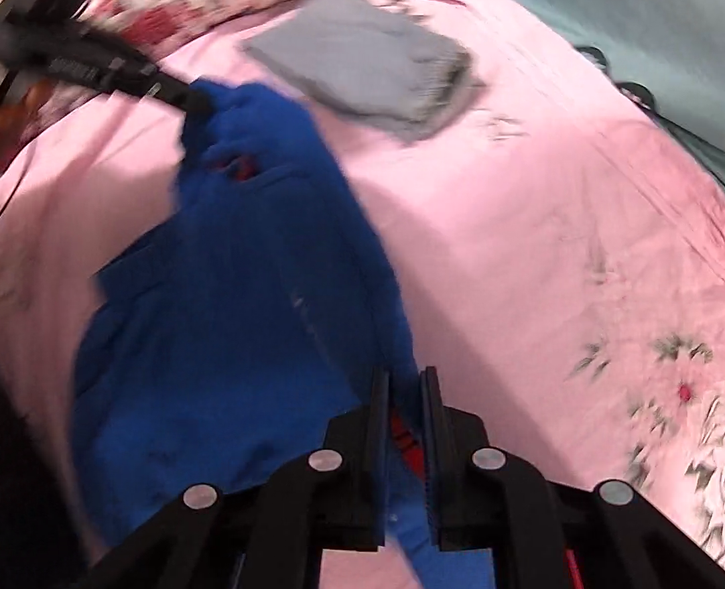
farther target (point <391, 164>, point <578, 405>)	point <391, 164>
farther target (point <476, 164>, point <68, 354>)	point <476, 164>
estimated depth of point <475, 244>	13 inches
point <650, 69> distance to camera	13 inches
